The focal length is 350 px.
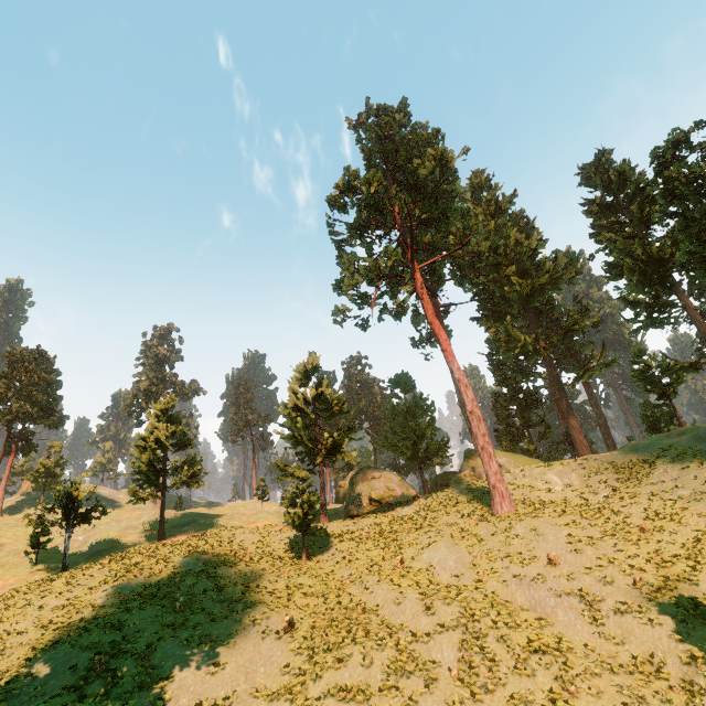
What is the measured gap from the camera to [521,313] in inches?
2067

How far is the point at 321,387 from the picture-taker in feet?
116

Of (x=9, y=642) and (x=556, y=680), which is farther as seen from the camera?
(x=9, y=642)

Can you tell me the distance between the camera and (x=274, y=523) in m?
35.8

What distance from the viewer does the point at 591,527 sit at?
2277 centimetres

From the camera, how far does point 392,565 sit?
72.9 feet

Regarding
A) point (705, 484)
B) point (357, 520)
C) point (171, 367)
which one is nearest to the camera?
point (705, 484)

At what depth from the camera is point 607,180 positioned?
47.5m

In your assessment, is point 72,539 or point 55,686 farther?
point 72,539

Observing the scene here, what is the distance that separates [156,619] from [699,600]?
86.5ft

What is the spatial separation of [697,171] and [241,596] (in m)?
39.3

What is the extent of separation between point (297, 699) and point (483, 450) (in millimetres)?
19245

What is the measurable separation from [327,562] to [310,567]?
146 centimetres

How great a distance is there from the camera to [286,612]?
61.9 feet

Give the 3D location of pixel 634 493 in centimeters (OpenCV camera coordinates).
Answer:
(1969, 982, 2466)

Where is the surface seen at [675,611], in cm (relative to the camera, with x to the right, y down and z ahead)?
(1441, 1155, 1577)

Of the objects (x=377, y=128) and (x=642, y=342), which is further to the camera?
(x=642, y=342)

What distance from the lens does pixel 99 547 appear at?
110ft

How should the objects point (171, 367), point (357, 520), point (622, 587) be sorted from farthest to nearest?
1. point (171, 367)
2. point (357, 520)
3. point (622, 587)

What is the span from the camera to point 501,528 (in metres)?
23.7

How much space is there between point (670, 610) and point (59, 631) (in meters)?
30.4

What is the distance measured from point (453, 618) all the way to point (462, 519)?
423 inches

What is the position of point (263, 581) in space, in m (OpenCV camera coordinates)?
(-5.61, 14.28, 22.02)
